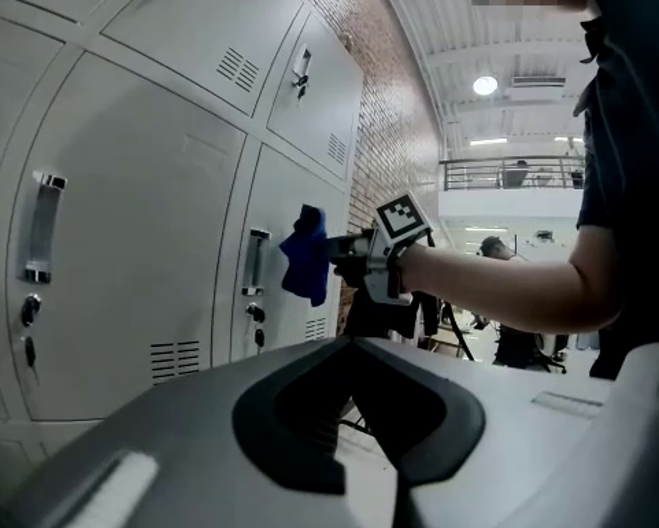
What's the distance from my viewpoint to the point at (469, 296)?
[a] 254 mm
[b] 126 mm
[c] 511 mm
a
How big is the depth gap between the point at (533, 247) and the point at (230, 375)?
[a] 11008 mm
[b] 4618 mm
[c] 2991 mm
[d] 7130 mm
c
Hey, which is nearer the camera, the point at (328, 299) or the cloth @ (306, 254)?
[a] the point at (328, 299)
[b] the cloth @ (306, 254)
b
